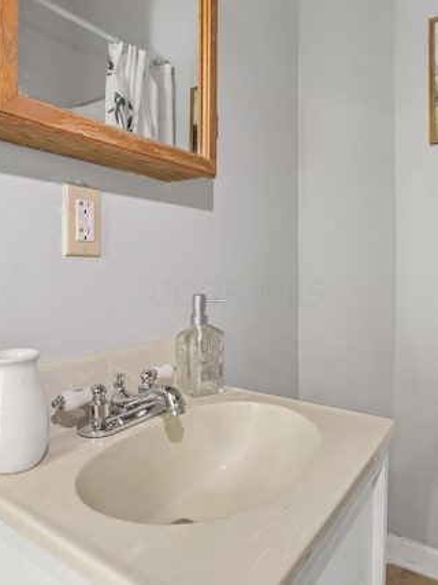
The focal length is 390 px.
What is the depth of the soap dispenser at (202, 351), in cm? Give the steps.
Opposite edges: (200, 293), (198, 396)
Real span ≈ 21.9 cm
Span in pixels = √((200 − 198)² + (396 − 293)²) = 103 px
Distance from the camera = focal length × real span / span in pixels = 390 × 21.9 / 103 = 82.9 cm
